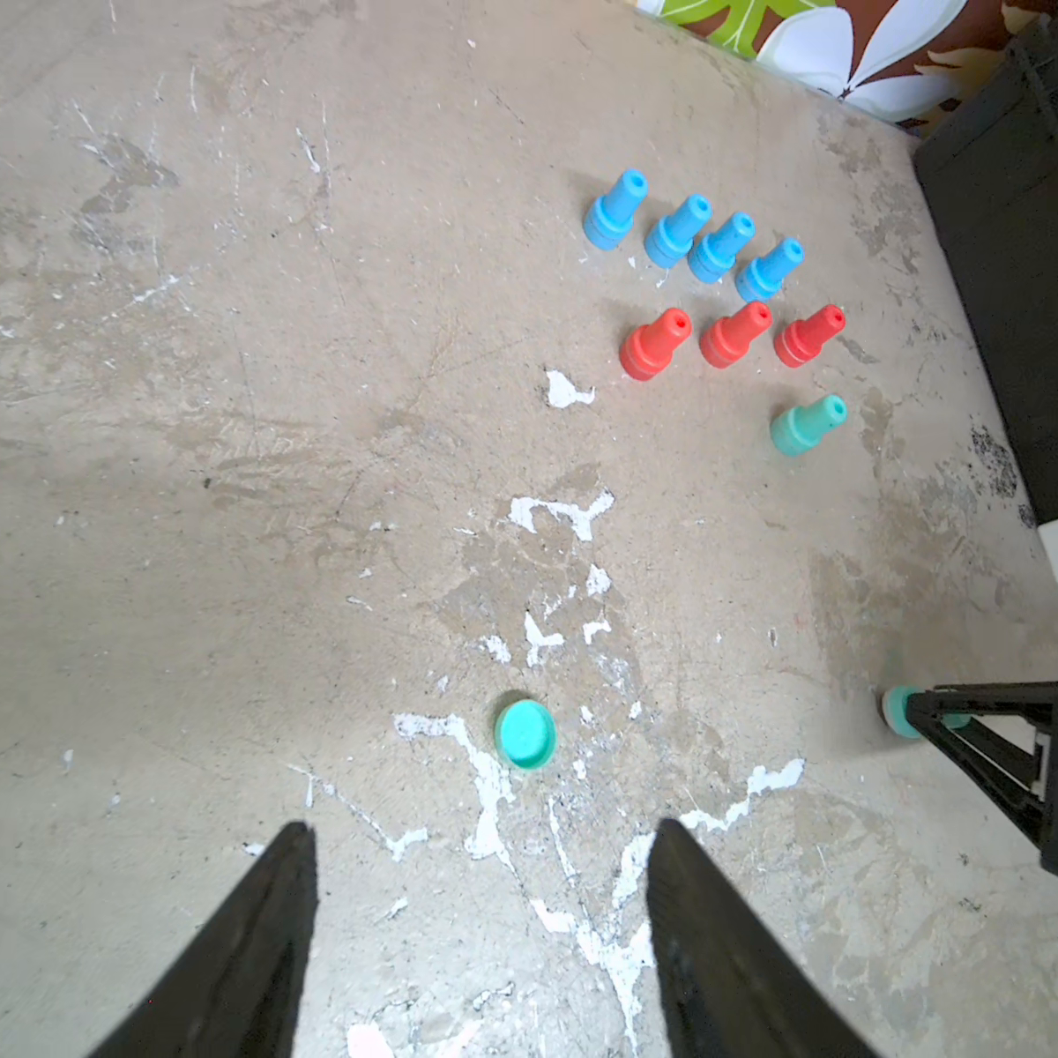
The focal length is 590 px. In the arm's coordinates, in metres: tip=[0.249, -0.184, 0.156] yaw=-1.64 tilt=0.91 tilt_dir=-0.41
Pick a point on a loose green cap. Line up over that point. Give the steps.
Loose green cap: pixel (525, 733)
Going straight down, the gripper lands at: (337, 805)
Offset right in the image ≈ 0.076 m
Offset up in the image ≈ 0.024 m
Image right, in the arm's axes = (cos(yaw), sin(yaw)) = (cos(-1.64), sin(-1.64)) = (-0.069, -0.998)
Image up, in the arm's axes = (-sin(yaw), cos(yaw)) = (0.998, -0.069)
Move = offset right × image right + offset up × image up = 0.076 × (-0.069, -0.998) + 0.024 × (0.998, -0.069) = (0.019, -0.078) m
Target = tip + move = (0.249, -0.184) + (0.019, -0.078) = (0.268, -0.262) m
Distance to move = √(0.019² + (-0.078)²) = 0.080 m
Lined up before the move (within 0.02 m)? 0.080 ≥ 0.02, so no
